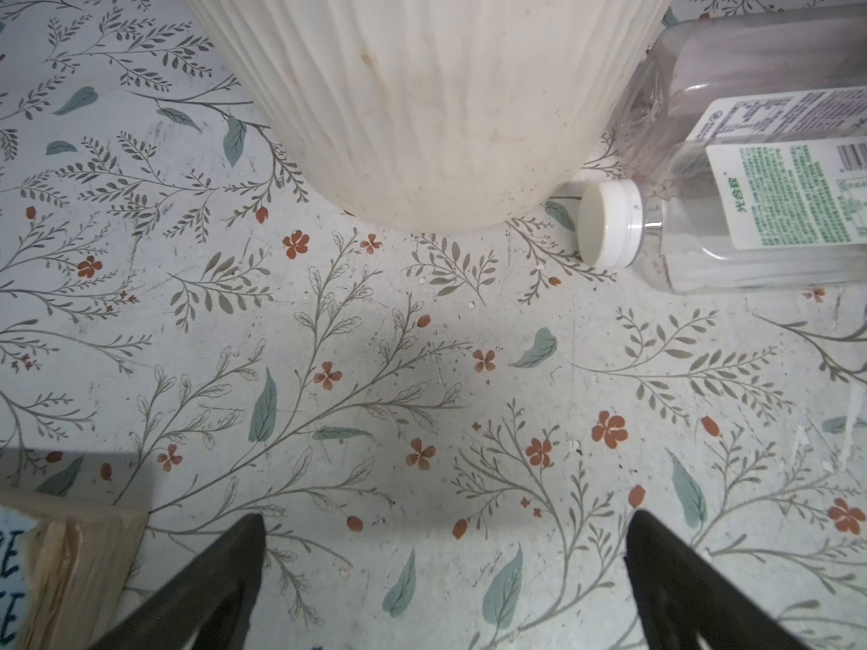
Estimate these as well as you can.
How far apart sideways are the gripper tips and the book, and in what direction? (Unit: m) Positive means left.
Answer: 0.157
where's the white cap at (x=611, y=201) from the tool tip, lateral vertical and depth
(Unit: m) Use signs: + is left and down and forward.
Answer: (-0.077, -0.059, 0.110)
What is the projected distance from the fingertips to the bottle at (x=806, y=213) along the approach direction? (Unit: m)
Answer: 0.103
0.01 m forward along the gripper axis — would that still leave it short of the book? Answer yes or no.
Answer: yes
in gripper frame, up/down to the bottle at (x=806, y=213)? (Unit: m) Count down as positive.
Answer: -0.056
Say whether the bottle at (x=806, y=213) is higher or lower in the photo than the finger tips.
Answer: higher
